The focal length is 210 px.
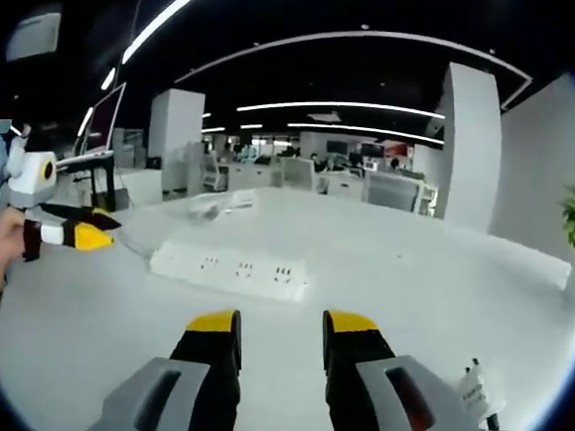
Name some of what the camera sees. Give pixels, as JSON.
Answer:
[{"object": "charger", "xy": [474, 390]}]

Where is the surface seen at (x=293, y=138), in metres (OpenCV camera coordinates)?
(0.152, -1.889, 4.927)

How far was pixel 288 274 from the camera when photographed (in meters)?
0.257

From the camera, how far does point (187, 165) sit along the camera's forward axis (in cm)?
377.3

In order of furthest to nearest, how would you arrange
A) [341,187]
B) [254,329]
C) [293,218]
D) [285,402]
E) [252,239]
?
[341,187], [293,218], [252,239], [254,329], [285,402]

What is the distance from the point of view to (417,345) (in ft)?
0.521

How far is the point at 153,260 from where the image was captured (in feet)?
0.795

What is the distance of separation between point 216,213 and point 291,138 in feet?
15.873

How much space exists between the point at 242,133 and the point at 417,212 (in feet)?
16.020

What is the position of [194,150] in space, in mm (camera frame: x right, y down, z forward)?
(-1751, -1243, 3571)

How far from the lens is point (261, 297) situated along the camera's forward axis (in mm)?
229

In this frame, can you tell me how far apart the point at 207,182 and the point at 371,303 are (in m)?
3.489

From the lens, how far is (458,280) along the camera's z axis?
0.278 m

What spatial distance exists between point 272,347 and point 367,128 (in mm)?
5266

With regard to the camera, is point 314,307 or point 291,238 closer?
point 314,307

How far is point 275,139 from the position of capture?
4980mm

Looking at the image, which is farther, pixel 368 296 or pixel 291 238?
pixel 291 238

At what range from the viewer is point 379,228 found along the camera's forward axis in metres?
0.541
